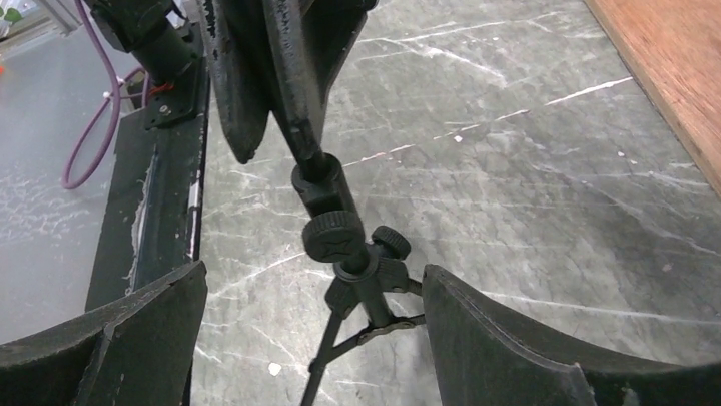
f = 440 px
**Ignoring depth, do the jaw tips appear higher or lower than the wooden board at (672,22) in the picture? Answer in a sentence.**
The jaw tips are lower in the picture.

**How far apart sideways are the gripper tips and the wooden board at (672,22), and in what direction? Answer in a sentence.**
Centering the tool tip on the wooden board calls for a sideways translation of 0.287 meters to the right.

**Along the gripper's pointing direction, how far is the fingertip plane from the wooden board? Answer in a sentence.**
The forward offset of the wooden board from the gripper's fingertips along the gripper's axis is 0.271 meters.

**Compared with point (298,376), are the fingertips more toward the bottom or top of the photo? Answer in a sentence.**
The fingertips are nearer the top of the photo than point (298,376).

